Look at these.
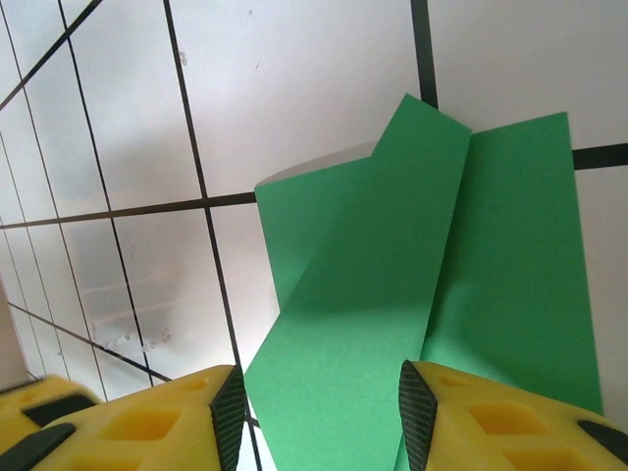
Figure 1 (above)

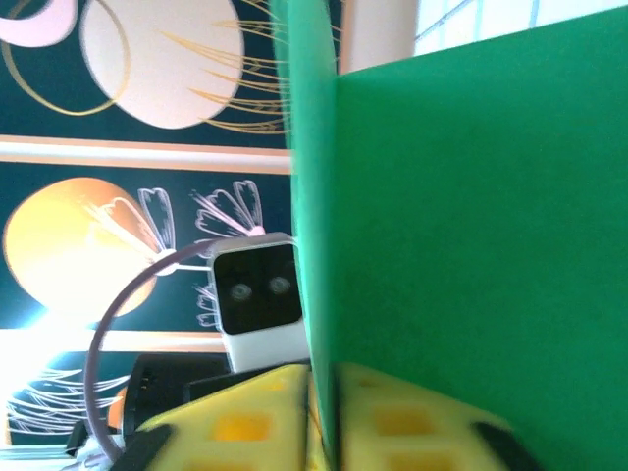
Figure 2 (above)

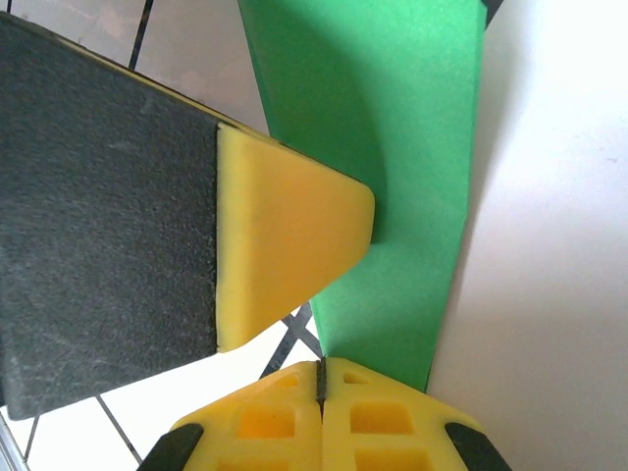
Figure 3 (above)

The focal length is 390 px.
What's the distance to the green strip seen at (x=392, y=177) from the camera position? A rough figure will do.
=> 3 in
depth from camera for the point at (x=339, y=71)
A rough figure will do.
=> 3 in
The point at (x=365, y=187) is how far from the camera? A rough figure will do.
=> 3 in
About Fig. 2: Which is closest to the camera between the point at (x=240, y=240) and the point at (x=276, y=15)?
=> the point at (x=240, y=240)
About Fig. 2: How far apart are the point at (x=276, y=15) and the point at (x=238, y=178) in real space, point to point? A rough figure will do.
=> 11 in
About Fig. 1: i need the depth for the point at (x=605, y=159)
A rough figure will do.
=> 3 in
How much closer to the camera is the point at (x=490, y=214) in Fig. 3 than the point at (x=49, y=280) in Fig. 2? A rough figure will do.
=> 24 in
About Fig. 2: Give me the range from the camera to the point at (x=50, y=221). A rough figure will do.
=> 26 in
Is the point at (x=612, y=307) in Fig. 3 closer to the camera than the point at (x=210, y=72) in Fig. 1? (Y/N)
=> Y
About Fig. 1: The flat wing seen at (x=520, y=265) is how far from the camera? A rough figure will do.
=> 3 in
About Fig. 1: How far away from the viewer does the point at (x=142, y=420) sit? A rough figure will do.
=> 3 in
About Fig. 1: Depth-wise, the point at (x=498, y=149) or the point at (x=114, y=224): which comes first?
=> the point at (x=498, y=149)
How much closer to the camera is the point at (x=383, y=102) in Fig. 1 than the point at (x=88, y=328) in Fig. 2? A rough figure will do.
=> 23 in
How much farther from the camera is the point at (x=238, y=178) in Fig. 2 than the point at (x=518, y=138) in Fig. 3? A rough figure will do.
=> 24 in
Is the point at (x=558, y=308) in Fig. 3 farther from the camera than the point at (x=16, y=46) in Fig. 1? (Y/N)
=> N
